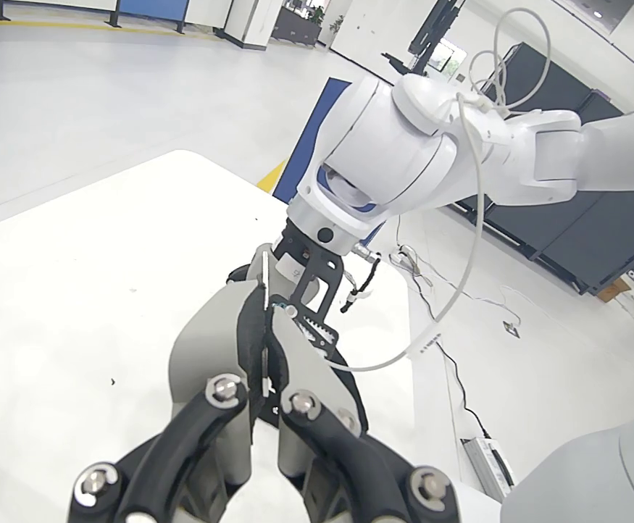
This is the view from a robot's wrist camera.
### What's the z-distance of the spot at pixel 359,476 from the camera?
A. 7 cm B. 10 cm
A

### I need the actual distance from the spot at pixel 484,403 to the spot at pixel 2,17, not the on-screen one.
A. 427 cm B. 764 cm
A

### Give me the depth of the spot at pixel 537,58.
A. 352 cm B. 241 cm
A

